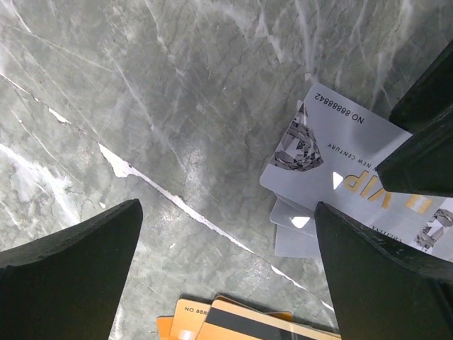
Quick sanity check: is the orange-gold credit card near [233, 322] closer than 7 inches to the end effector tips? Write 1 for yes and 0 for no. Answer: 1
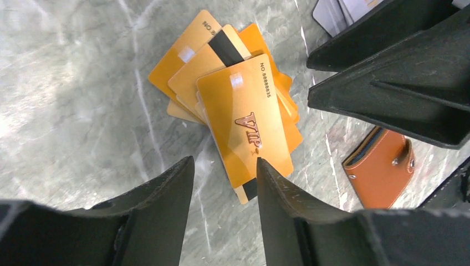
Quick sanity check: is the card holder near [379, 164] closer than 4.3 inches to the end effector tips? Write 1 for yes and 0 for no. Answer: 0
